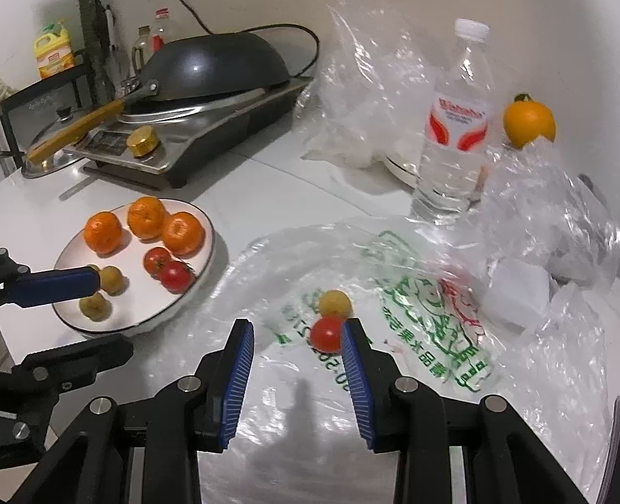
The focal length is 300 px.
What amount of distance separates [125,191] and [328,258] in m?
0.332

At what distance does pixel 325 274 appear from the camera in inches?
10.11

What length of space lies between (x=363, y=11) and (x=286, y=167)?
0.798ft

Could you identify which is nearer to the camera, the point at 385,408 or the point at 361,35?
the point at 385,408

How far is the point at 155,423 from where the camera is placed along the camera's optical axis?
0.058 meters

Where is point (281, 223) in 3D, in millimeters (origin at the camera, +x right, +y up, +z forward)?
(-32, 31, 330)

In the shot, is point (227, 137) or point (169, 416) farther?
point (227, 137)

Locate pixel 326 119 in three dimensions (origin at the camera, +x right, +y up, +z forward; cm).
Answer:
(2.4, 17.9, 38.5)

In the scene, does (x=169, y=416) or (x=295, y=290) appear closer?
(x=169, y=416)

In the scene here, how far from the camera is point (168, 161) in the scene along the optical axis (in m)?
0.304

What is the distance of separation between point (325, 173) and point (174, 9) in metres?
0.719

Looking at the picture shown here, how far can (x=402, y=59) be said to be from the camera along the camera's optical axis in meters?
0.270

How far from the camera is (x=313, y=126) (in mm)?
399

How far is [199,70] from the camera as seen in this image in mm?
398

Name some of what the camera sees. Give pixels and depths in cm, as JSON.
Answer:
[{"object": "plastic bag", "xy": [425, 319], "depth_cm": 23.2}, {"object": "tomato", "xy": [326, 334], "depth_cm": 20.6}]

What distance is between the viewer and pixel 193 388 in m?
0.073

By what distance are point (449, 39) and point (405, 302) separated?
1.629 feet

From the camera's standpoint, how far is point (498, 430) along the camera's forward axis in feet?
0.188
